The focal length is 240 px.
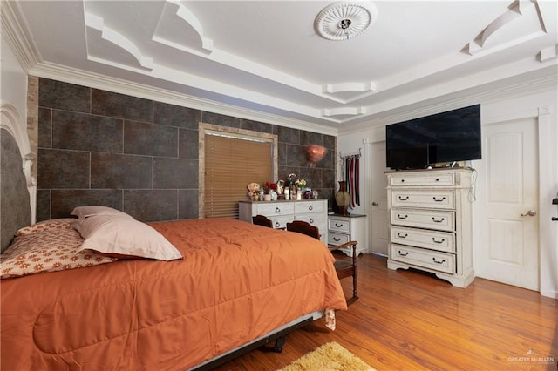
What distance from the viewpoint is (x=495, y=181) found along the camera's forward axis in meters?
3.13

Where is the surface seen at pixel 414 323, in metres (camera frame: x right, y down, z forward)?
(1.24, 1.27, 2.15)

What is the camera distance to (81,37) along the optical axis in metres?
1.98

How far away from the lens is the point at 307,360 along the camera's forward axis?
1667 millimetres

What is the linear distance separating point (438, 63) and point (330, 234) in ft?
10.4

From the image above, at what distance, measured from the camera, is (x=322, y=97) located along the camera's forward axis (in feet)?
11.9

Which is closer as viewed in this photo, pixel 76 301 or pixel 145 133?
pixel 76 301

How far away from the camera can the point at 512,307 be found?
7.91ft

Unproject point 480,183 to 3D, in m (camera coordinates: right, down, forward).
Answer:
(2.79, -0.03, 3.24)

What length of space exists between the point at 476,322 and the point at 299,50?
10.5ft

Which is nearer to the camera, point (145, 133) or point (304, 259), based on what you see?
point (304, 259)

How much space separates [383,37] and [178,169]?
9.32 ft

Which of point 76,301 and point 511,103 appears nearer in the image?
point 76,301

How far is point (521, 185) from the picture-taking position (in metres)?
2.93

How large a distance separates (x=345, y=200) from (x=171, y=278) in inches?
152

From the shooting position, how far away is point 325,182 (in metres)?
4.93

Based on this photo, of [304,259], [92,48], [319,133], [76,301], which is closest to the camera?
[76,301]

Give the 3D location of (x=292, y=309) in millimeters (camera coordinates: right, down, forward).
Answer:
(97, 895, 1693)

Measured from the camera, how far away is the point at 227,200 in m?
3.64

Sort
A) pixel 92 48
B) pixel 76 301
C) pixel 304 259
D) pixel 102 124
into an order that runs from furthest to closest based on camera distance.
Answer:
pixel 102 124 → pixel 92 48 → pixel 304 259 → pixel 76 301

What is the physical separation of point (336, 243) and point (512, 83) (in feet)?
11.1

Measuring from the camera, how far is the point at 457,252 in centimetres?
296

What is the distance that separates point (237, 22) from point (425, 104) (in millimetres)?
2905
